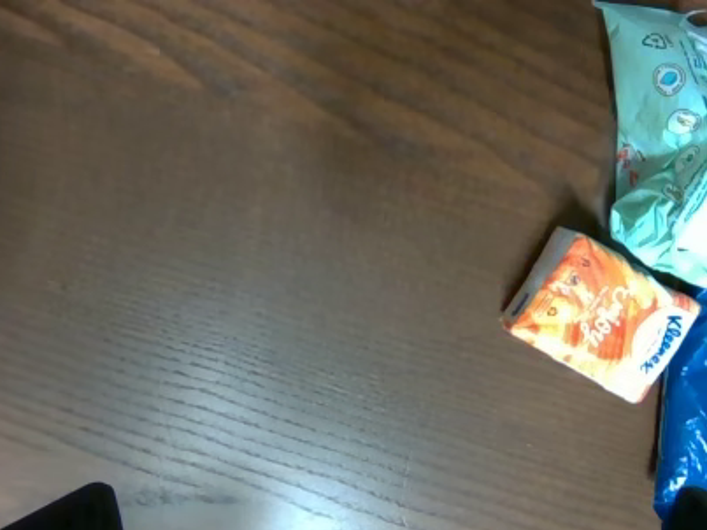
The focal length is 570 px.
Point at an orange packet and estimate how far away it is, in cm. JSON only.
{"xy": [592, 313], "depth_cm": 24.7}
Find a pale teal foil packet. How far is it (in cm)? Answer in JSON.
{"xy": [686, 64], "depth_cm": 22.8}
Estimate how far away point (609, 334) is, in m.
0.250
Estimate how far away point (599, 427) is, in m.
0.289
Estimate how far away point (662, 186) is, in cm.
23.8
